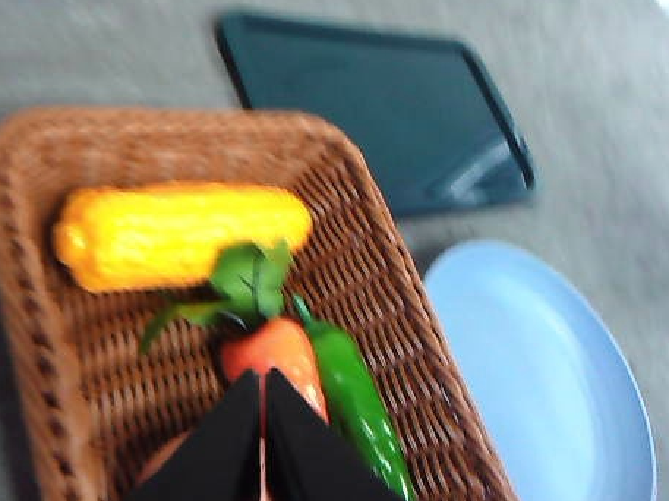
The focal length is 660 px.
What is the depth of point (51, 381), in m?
0.221
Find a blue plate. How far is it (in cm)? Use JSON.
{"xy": [542, 365], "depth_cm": 45.7}
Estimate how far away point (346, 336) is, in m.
0.322
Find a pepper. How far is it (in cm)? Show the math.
Pixel: (354, 405)
Edges: (329, 411), (376, 390)
Apparent size = √((376 − 329)² + (411 − 390)²) = 51 px
Physical size ≈ 2.4 cm
Distance from the camera = focal length × physical size / apparent size = 660 × 2.4 / 51 = 31.1 cm
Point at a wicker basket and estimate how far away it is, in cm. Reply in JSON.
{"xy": [103, 405], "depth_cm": 28.2}
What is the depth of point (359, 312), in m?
0.345
